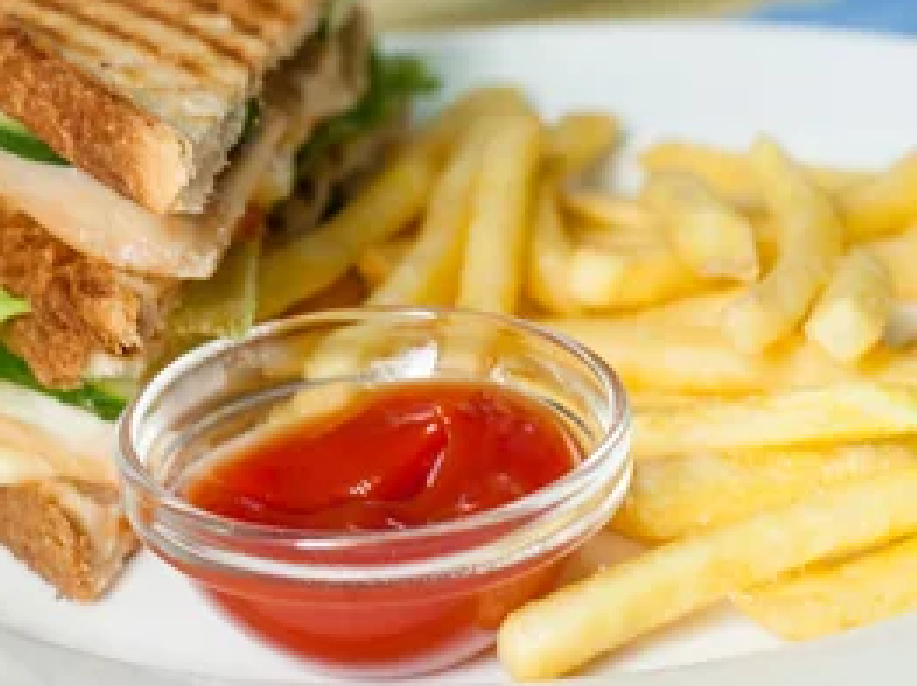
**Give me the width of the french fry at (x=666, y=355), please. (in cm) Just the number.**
0.8

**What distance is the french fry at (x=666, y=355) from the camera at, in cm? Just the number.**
45.8

